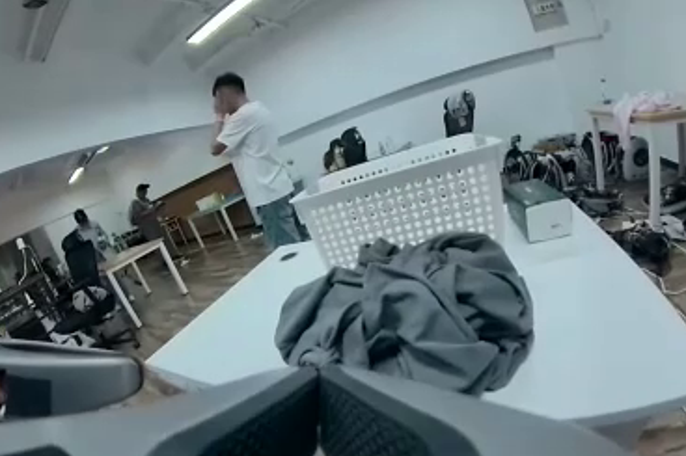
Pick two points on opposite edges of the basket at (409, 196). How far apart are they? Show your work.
Physical size ≈ 30.3 cm
Opposite edges: (302, 219), (500, 184)
Apparent size = √((500 - 302)² + (219 - 184)²) = 201 px
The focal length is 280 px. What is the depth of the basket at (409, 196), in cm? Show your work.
Depth = focal length · physical size / apparent size = 280 · 30.3 / 201 = 42.2 cm
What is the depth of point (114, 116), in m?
3.096
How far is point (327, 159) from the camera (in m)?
3.054
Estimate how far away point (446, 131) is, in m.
2.800
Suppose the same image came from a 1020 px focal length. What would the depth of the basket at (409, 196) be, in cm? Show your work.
Depth = focal length · physical size / apparent size = 1020 · 30.3 / 201 = 153.8 cm
